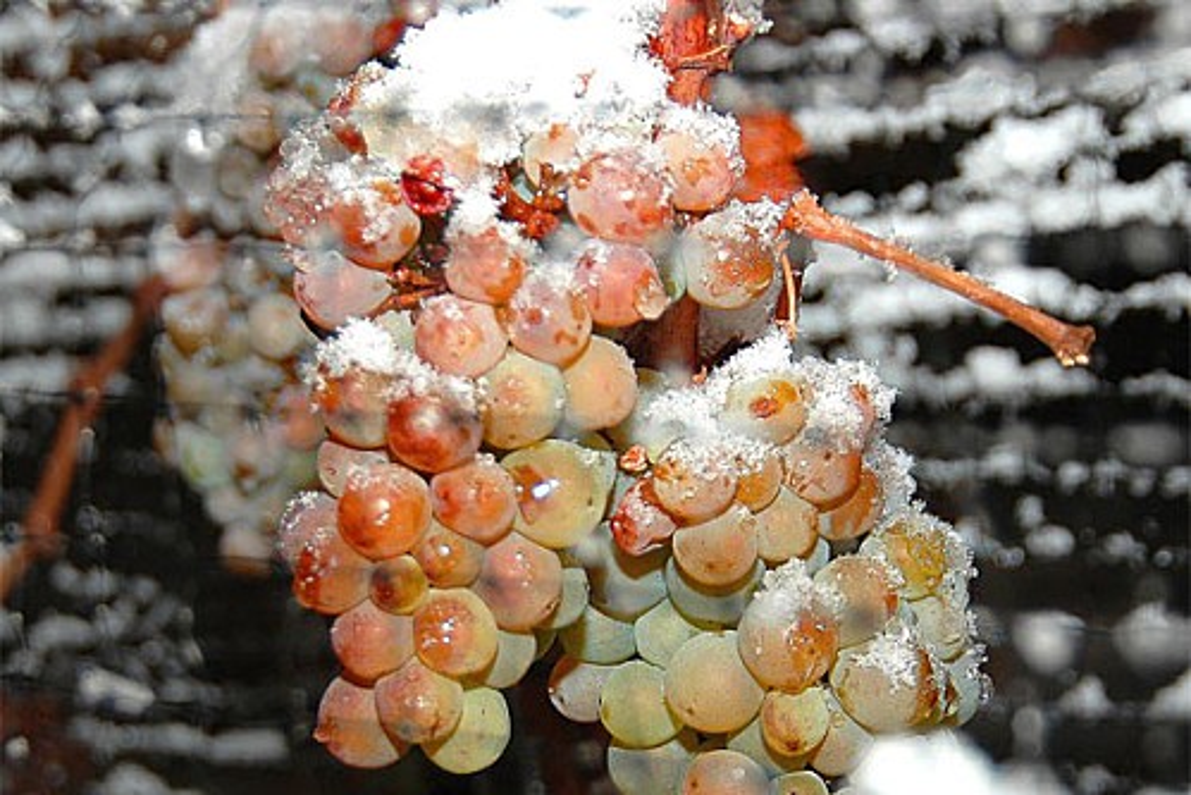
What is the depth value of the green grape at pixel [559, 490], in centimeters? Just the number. 30
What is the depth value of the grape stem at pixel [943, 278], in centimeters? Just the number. 32
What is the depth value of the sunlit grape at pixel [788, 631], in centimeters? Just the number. 29
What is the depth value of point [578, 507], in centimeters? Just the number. 30
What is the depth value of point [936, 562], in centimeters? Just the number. 32
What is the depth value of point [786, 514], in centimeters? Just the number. 30
